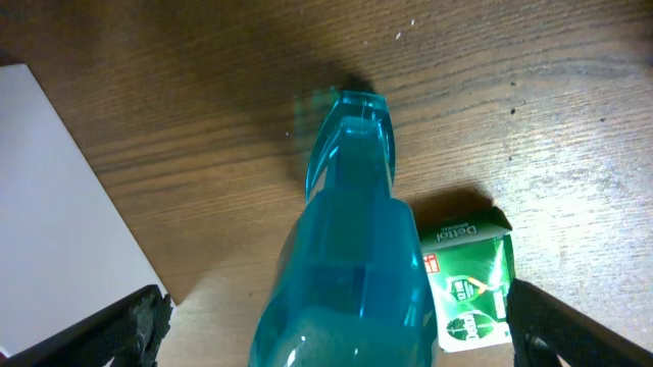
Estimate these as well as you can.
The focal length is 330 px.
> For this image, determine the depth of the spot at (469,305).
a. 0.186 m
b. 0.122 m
a
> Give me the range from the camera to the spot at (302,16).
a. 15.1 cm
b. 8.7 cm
a
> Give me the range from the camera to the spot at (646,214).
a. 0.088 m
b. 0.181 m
b
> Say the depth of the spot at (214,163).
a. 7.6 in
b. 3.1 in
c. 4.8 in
a
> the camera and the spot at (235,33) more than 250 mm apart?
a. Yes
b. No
b
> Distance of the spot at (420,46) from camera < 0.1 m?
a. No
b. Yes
a
